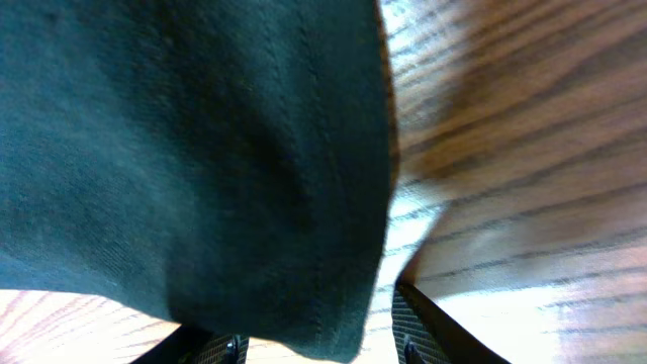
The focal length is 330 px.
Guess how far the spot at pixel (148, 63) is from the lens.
6.7cm

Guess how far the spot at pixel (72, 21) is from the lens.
6.6cm

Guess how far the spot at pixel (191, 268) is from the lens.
9.3cm

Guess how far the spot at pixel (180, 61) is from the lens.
6.6cm

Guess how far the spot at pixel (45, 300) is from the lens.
18.9cm

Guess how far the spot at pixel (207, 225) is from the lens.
8.4cm

